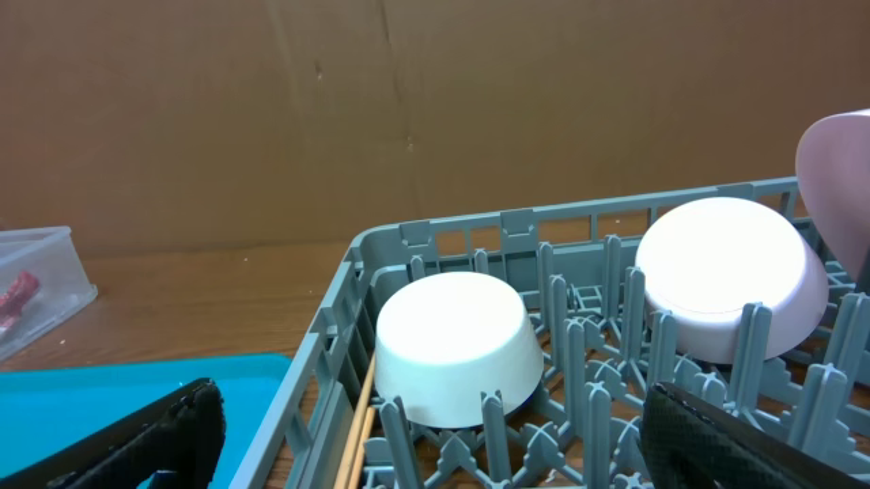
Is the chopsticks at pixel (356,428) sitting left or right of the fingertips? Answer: Left.
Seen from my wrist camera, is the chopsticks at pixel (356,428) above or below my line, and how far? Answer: Down: 0.166 m.
